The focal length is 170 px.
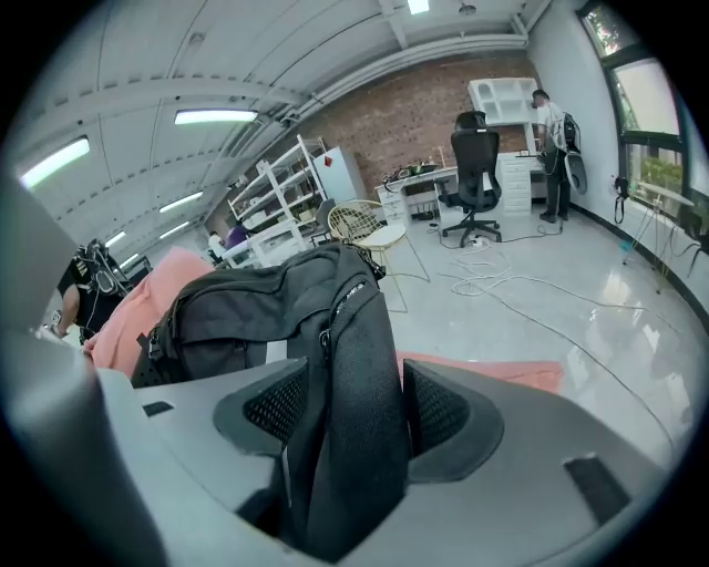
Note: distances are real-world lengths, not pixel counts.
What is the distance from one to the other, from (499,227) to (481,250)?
2.108ft

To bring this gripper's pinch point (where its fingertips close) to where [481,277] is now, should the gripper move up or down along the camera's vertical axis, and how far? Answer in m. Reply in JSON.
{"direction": "up", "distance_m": 0.080}

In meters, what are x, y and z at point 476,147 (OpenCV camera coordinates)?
(1.012, -1.095, 0.965)

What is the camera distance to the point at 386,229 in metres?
1.198

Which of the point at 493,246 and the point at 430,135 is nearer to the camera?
the point at 493,246

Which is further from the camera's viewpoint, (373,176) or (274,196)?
(274,196)

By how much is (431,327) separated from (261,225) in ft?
15.432

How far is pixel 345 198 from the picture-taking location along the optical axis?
8.539 ft

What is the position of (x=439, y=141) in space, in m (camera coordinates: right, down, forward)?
(1.351, -2.207, 2.007)

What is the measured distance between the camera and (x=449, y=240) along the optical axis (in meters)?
1.709

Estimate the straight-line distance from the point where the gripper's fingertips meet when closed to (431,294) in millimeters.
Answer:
1192

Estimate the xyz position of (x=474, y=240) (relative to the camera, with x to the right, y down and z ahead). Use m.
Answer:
(1.207, -0.401, 1.431)

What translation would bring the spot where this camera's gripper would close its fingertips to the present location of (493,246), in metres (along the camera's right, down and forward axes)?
(1.329, -0.381, 1.186)

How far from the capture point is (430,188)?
2.431m

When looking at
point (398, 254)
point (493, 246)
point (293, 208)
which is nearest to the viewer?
point (493, 246)

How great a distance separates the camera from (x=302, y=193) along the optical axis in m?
3.431

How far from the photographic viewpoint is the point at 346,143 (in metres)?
2.557

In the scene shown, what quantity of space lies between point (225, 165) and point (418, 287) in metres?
5.136

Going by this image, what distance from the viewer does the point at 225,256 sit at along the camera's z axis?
1.611m

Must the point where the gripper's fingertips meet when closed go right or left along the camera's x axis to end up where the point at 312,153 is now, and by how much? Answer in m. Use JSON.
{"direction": "left", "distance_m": 0.802}

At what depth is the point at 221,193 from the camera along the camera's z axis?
4.028 m

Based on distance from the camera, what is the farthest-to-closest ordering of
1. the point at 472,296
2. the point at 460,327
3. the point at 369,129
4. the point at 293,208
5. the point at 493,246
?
1. the point at 293,208
2. the point at 369,129
3. the point at 493,246
4. the point at 472,296
5. the point at 460,327

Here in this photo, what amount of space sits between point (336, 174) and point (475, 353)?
9.289 feet

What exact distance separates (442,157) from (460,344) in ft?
9.293

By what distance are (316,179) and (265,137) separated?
5.711ft

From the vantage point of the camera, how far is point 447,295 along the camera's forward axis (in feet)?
3.537
